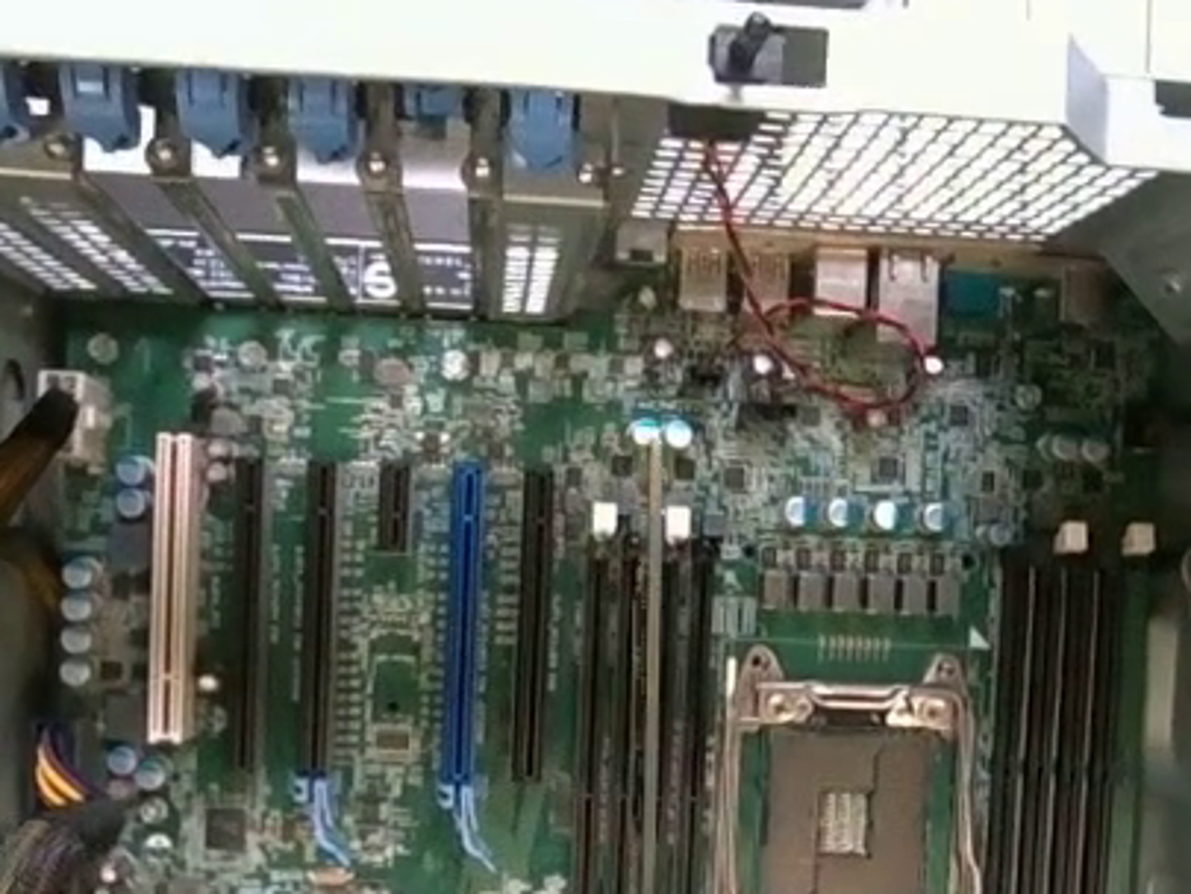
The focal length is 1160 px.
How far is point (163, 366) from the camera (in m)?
0.334
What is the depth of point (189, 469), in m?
0.326
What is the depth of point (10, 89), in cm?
20.6
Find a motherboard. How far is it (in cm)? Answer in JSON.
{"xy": [419, 586], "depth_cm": 33.8}
